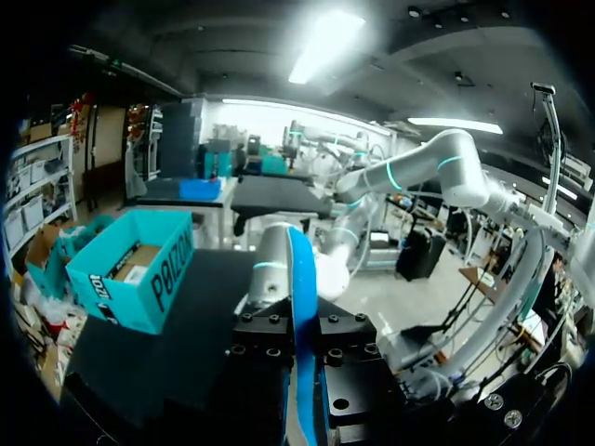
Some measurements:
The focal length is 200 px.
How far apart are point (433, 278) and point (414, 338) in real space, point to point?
Approx. 1731 millimeters
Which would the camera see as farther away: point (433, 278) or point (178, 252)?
Point (433, 278)
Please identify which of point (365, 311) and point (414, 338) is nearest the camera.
Point (414, 338)
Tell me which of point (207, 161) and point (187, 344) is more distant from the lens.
Point (207, 161)
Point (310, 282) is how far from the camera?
Approx. 96 millimeters
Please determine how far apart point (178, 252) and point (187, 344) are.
Approx. 284 millimeters
